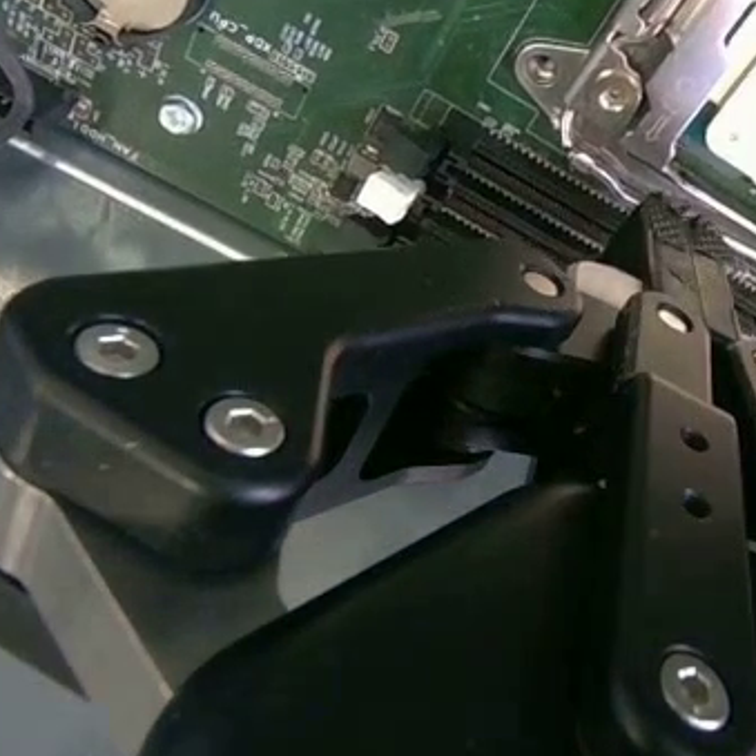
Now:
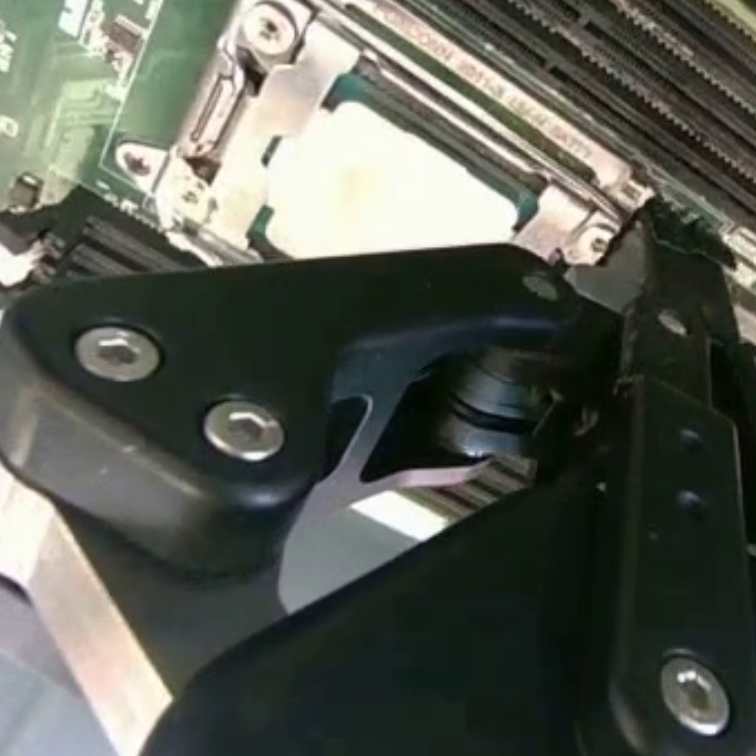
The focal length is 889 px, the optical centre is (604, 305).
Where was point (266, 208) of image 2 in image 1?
[710, 104]
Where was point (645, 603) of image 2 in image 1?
on the gripper
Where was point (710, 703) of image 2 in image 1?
on the gripper
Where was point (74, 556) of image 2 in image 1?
on the gripper
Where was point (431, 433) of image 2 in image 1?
on the gripper
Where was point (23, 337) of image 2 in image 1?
on the gripper
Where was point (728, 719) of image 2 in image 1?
on the gripper
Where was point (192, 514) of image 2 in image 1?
on the gripper
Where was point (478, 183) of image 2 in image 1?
out of view
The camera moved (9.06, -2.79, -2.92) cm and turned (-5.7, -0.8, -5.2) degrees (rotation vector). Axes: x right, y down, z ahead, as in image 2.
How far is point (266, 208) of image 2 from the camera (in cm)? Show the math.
In image 1: (710, 104)
Lens distortion: small
With the camera's turn undone = (710, 104) rotated by (5.7, 0.8, 5.2) degrees = (748, 20)
Parallax in x = 748 - 266 = 482 px
Pixels from centre = 748 - 604 = 144 px
Depth = (focal length × move right - pixels from centre × move ahead) / parallax = (889 × 9.06 - 144 × (-2.92)) / 482 = (8054.34 - (-420.48)) / 482 = 8474.82 / 482 = 17.6 cm
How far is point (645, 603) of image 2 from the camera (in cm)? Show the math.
In image 1: it moves with the camera, so can't triangulate
Estimated depth ≈ 6.8 cm
